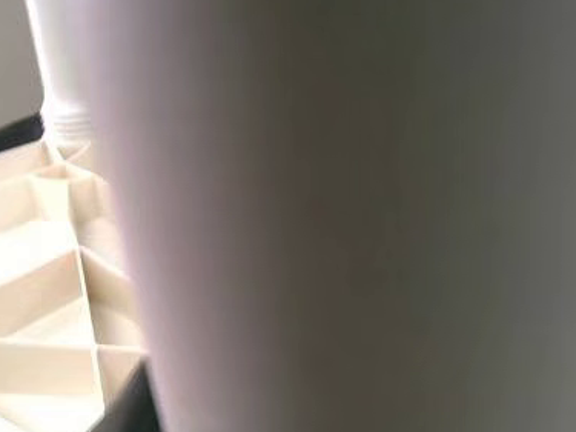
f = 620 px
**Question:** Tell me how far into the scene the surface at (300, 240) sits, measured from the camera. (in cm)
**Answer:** 4.9 centimetres.

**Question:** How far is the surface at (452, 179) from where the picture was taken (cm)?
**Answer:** Its depth is about 4.7 centimetres.

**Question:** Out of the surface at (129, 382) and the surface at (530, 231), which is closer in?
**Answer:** Looks like the surface at (530, 231).

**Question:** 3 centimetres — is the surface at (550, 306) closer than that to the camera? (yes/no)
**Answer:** No

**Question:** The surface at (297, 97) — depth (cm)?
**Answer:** I'd say 4.6 centimetres.

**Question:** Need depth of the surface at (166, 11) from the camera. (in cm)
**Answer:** Roughly 4.6 centimetres from the viewpoint.

